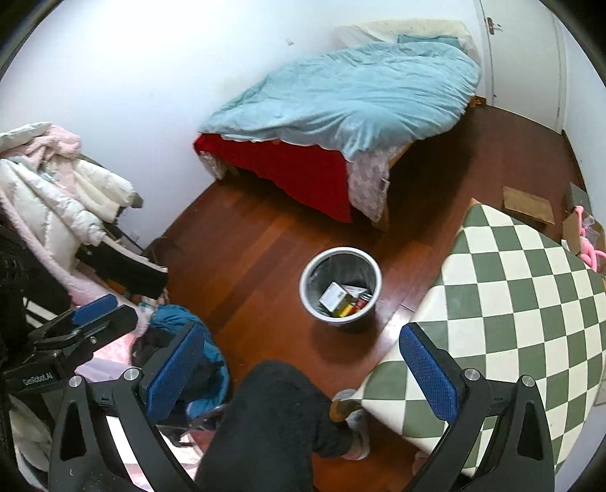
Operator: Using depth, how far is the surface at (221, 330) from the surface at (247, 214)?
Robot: roughly 0.79 m
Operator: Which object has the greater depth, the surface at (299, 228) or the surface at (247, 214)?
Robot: the surface at (247, 214)
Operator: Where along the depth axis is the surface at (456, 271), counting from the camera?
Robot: roughly 0.43 m
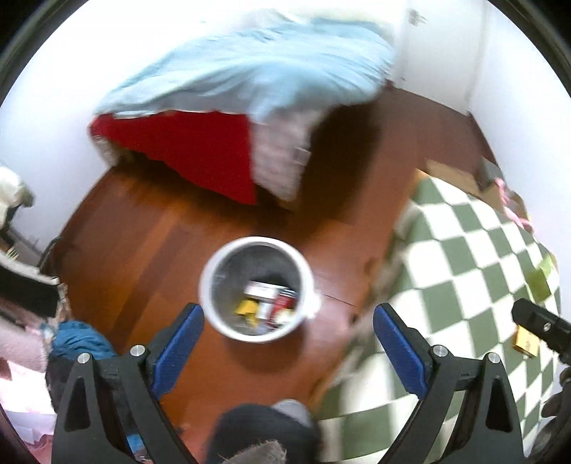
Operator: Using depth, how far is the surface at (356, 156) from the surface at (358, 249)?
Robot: roughly 0.59 m
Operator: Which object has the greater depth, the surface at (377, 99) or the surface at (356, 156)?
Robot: the surface at (377, 99)
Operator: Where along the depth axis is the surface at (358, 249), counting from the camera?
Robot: roughly 0.82 m
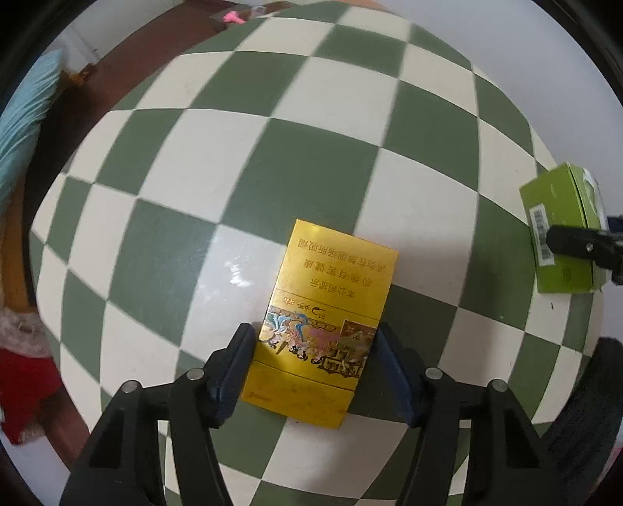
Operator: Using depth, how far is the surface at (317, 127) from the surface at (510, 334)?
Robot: roughly 0.20 m
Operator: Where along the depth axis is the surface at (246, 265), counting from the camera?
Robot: roughly 0.13 m
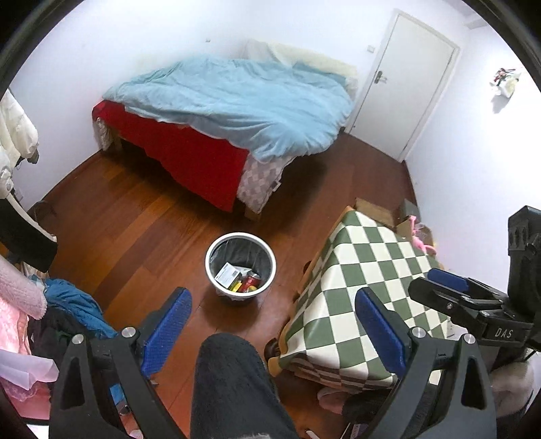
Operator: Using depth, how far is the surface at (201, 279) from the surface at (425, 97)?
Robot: roughly 3.05 m
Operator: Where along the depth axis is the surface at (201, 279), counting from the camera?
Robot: roughly 0.92 m
